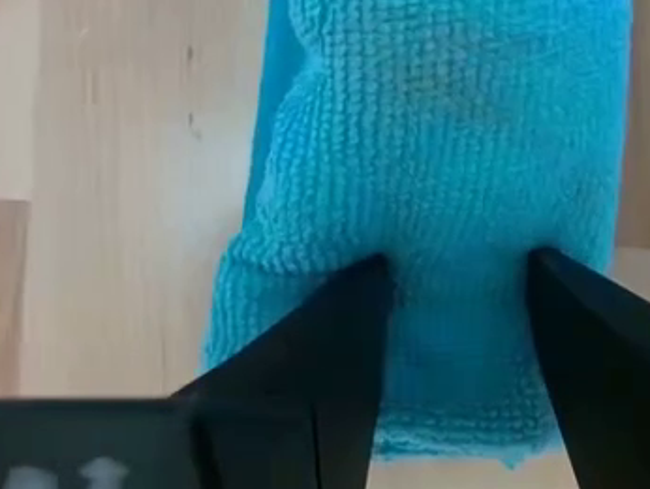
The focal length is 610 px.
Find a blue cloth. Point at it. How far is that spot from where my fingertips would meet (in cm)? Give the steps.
Where the fingertips would meet: at (454, 278), depth ~ 11.0 cm
Blue cloth: at (440, 128), depth ~ 10.1 cm
Forward = object depth - fingertip depth = 10.1 - 11.0 = -0.9 cm
Right of the fingertips ~ -0.3 cm
Down from the fingertips ~ -2.6 cm
Straight-line distance = sqrt(forward**2 + right**2 + down**2) = sqrt((-0.9)**2 + (-0.3)**2 + (-2.6)**2) = 2.8 cm
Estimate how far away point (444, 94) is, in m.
0.100
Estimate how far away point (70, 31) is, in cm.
12.5
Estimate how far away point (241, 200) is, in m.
0.123
